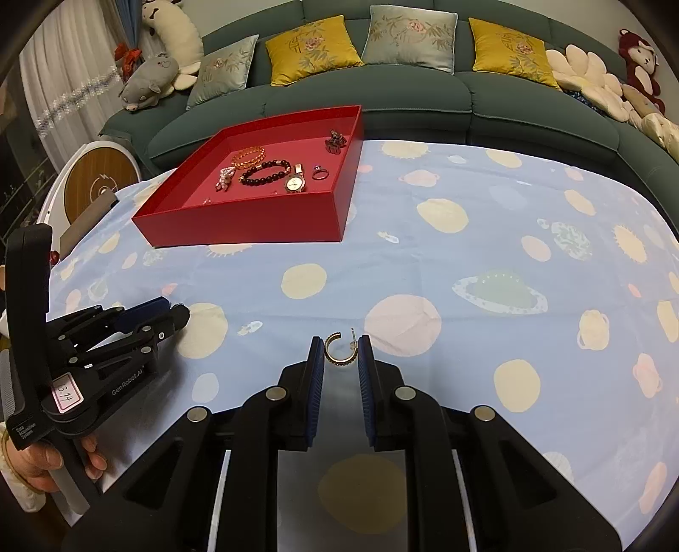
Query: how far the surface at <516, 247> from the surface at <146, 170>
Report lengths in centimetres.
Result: 150.8 cm
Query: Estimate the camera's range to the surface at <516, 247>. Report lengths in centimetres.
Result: 17.8 cm
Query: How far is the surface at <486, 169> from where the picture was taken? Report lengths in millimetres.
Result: 251 mm
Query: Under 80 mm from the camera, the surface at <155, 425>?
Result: No
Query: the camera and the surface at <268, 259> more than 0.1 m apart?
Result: Yes
